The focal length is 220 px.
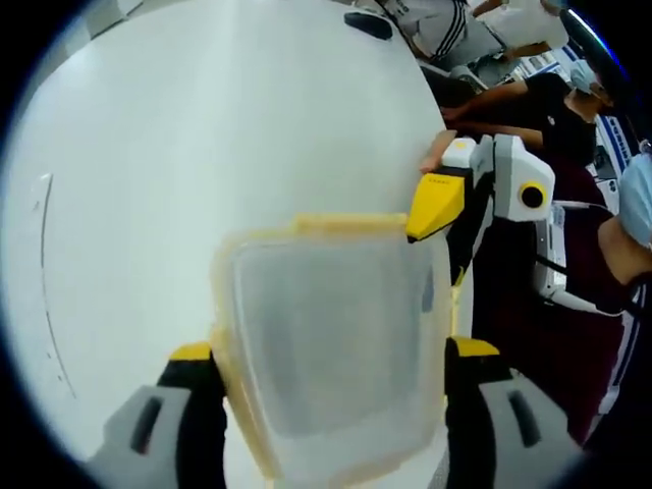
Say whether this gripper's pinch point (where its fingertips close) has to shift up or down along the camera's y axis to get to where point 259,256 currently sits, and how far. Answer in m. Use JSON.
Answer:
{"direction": "up", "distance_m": 0.040}

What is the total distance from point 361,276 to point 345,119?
0.158 meters

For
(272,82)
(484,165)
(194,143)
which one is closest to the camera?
(484,165)

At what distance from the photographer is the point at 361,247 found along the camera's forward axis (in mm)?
185

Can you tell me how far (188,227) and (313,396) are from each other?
0.586 feet

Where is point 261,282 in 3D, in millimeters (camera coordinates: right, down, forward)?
(-53, 30, 156)

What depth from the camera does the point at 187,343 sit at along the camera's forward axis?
0.131 m

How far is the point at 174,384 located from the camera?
5.4 cm

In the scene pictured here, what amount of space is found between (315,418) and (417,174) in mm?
275

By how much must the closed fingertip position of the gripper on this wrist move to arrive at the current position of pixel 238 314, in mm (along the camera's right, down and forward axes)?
(-68, 4, 23)

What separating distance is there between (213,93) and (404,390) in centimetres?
37.5

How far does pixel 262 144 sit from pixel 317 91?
3.67 inches

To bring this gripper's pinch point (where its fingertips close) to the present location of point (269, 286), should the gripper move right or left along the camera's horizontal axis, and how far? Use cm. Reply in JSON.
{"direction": "left", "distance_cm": 4.4}

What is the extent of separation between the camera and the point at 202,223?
146mm

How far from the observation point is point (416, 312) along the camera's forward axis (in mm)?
197

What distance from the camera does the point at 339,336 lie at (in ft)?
0.558

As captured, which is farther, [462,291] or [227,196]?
[462,291]

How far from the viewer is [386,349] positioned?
183 millimetres

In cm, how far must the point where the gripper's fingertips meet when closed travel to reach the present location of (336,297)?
4.9

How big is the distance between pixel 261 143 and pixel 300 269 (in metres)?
0.114

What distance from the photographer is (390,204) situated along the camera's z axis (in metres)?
0.200

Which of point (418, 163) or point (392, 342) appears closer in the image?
point (392, 342)

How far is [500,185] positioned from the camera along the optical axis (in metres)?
0.137

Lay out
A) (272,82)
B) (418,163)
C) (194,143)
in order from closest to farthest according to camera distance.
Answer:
(194,143)
(272,82)
(418,163)

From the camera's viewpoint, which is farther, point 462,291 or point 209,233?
point 462,291

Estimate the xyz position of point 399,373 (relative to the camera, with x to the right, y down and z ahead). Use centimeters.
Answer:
(7.2, 13.5, 18.5)

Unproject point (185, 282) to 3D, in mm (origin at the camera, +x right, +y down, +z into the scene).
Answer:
(-112, 31, 137)
